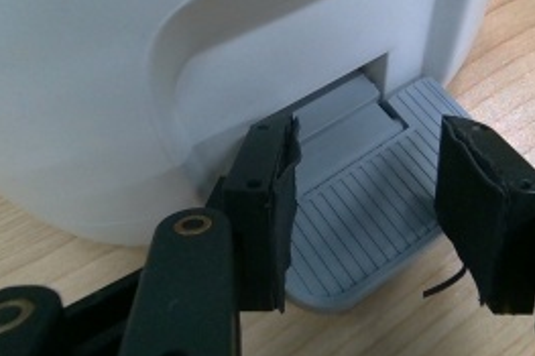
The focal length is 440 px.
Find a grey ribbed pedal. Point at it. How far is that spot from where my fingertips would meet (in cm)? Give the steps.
Where the fingertips would meet: pixel (367, 159), depth ≈ 11.4 cm
Grey ribbed pedal: pixel (367, 171), depth ≈ 10.3 cm
Forward = object depth - fingertip depth = 10.3 - 11.4 = -1.1 cm
Right of the fingertips ≈ -0.1 cm
Down from the fingertips ≈ 0.2 cm
Distance = √(forward² + right² + down²) = √((-1.1)² + (-0.1)² + 0.2²) = 1.1 cm
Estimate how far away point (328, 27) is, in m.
0.095
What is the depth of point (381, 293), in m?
0.102
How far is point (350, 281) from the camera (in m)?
0.093
